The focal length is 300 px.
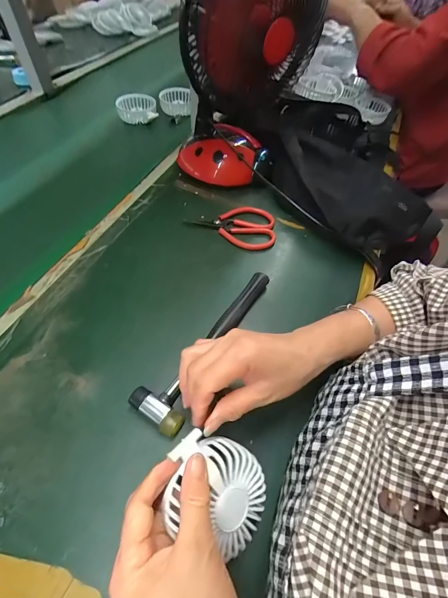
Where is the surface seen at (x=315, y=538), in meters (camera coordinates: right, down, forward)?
(0.050, 0.132, 0.163)

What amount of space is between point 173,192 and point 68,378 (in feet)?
1.185

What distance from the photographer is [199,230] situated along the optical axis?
48.1 cm

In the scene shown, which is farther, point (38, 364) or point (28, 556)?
point (38, 364)

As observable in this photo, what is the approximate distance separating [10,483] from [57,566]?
0.276 feet

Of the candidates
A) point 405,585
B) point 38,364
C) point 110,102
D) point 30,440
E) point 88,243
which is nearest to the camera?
point 405,585

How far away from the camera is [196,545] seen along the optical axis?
18.7 cm

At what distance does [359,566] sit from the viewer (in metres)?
0.169

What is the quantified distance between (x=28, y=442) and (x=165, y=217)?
0.353m

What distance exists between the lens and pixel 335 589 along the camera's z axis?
15.7cm

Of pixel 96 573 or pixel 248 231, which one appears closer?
pixel 96 573

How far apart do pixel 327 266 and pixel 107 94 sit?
70.9 cm

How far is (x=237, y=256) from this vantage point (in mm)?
473

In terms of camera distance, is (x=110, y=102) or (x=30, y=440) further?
(x=110, y=102)

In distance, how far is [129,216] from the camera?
19.10 inches

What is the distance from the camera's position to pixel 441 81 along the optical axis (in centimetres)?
53.4

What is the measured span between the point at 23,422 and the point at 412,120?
0.842m

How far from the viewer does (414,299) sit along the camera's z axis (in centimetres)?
31.2

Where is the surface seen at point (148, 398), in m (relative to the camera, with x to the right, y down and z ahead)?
(-0.080, 0.105, 0.311)

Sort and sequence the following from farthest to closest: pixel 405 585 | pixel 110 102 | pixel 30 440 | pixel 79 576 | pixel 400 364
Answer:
pixel 110 102 → pixel 30 440 → pixel 79 576 → pixel 400 364 → pixel 405 585

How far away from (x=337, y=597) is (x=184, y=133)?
0.778m

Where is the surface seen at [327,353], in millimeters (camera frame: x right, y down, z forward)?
(95, 50, 273)

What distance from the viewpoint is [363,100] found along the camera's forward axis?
0.647 m
